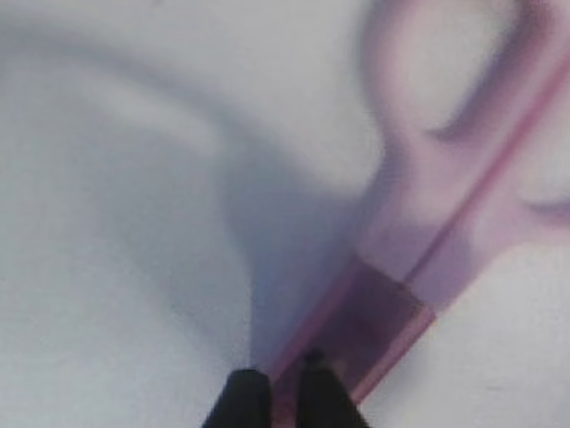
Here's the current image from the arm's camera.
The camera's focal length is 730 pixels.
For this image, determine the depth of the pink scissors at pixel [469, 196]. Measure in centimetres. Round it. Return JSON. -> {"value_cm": 13}
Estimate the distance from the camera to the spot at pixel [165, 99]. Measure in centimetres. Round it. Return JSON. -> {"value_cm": 12}
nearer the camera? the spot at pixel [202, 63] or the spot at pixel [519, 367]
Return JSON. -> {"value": "spot at pixel [202, 63]"}
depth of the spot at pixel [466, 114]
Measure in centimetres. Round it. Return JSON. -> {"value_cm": 13}
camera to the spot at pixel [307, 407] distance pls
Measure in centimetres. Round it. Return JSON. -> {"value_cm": 10}
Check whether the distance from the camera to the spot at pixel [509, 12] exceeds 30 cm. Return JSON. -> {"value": false}
